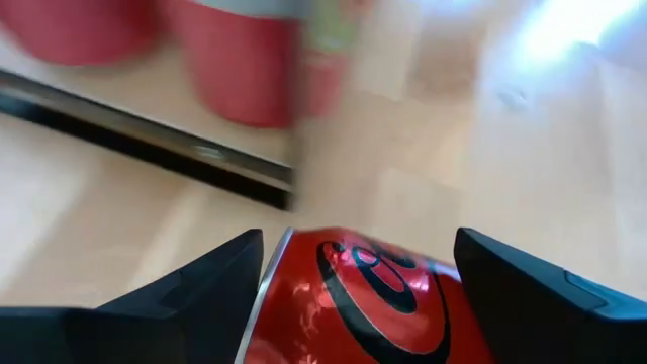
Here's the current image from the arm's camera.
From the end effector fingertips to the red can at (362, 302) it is 0.8 inches.
